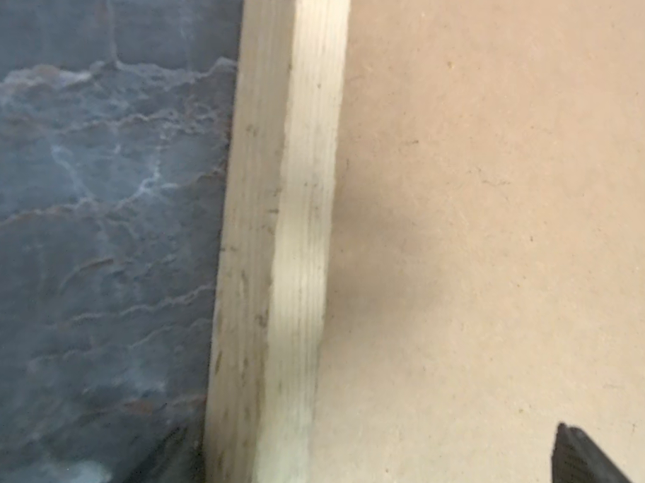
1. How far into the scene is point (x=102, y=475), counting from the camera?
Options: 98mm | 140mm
98mm
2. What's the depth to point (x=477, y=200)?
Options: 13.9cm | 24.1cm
13.9cm
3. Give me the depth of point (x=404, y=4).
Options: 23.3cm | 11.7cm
11.7cm
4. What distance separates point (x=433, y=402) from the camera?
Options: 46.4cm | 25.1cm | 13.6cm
13.6cm
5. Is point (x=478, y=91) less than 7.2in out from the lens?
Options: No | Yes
Yes
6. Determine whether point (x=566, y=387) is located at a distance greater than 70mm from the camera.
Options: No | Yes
Yes
